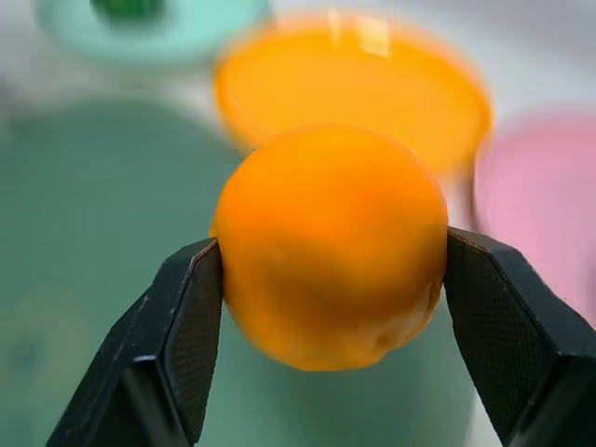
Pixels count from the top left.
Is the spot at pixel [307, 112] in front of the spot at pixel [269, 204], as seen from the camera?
Nope.
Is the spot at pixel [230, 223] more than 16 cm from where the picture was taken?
Nope.
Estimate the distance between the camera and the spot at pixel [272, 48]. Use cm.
Close to 31.0 cm.
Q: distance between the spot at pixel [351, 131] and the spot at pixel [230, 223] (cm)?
I'd say 3.8 cm.
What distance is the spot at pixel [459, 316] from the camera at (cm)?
Roughly 8.5 cm.
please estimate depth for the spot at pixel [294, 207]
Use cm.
Looks like 8.3 cm.
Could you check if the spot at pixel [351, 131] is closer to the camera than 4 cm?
Nope.
